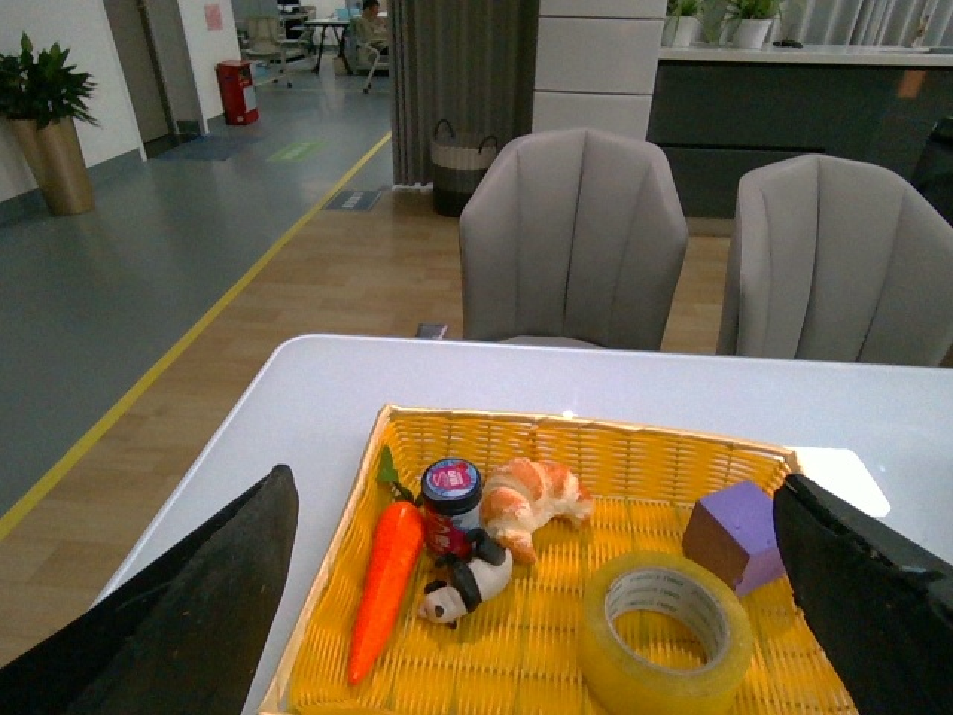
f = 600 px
[request] To centre the tape in the next shot, should the wrist yaw right or left?
[reply] right
[request] To drop the tape out of the shot soonest, which way should the camera pan, right or left?
[reply] left
